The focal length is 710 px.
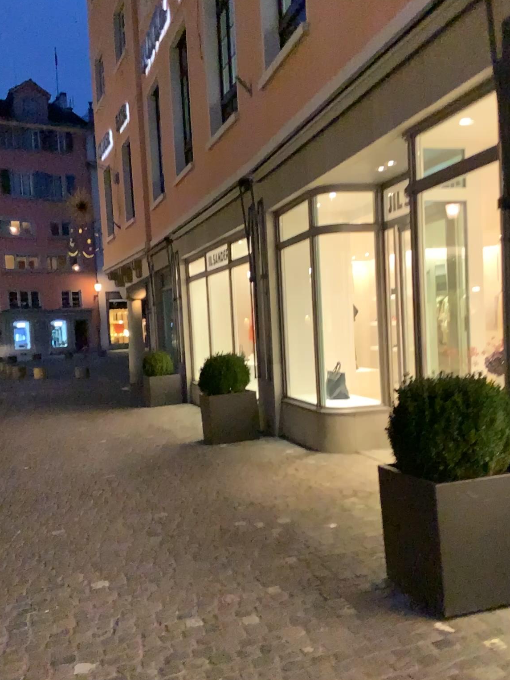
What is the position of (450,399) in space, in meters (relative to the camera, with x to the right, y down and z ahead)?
(0.89, 0.27, 3.20)

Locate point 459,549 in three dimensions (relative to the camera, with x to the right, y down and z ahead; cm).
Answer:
(90, 92, 305)

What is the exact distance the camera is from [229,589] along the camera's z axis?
11.8 feet

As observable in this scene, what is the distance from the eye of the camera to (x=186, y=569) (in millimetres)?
3947

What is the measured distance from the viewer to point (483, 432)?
3.15 metres

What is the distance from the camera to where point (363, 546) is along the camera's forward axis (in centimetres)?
404

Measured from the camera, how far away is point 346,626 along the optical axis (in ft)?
10.0

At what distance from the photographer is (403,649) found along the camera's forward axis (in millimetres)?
2782

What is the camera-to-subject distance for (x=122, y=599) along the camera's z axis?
3.58 metres

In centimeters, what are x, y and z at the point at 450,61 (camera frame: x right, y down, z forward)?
(116, -165, 420)

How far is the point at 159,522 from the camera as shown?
16.2 ft

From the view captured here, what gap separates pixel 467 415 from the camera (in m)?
3.17

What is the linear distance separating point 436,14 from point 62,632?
4014 millimetres
